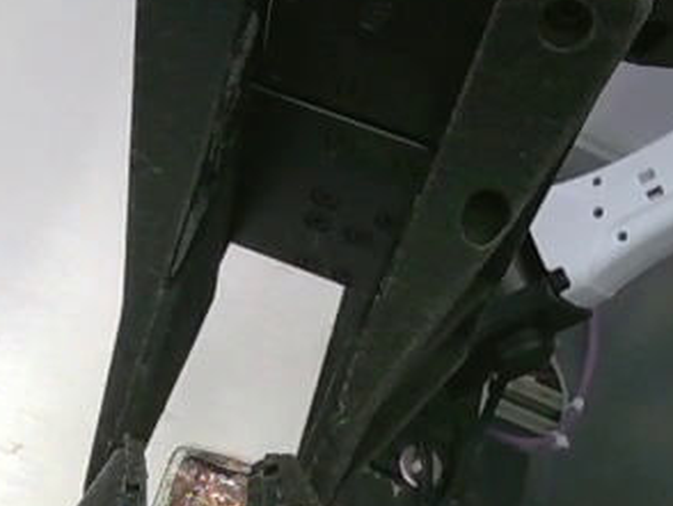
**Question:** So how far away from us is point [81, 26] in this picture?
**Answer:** about 67.0 centimeters

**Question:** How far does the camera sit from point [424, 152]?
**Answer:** about 18.5 centimeters

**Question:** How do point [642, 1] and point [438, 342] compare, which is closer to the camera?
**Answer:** point [642, 1]

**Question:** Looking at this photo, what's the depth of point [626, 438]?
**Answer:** about 67.5 centimeters

